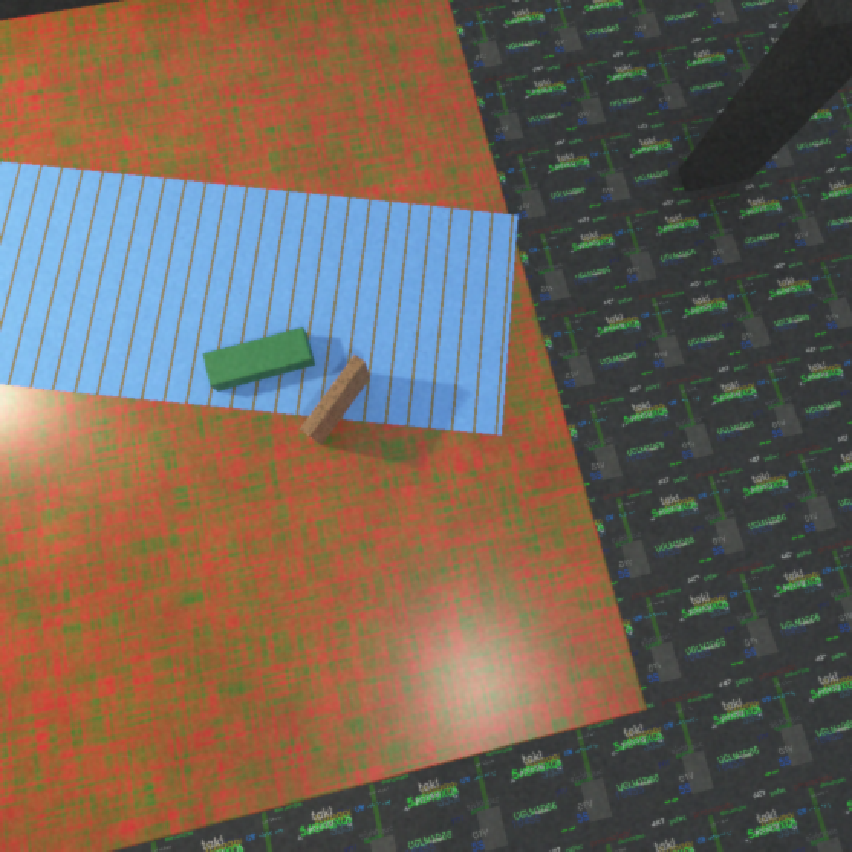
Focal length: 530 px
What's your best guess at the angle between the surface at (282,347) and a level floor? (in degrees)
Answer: 0
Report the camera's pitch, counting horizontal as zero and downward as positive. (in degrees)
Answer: 80
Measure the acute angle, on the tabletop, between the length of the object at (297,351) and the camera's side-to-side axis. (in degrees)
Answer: 16
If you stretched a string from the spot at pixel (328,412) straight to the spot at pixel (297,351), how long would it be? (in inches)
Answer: 3.1
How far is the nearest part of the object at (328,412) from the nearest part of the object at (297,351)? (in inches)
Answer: 1.5
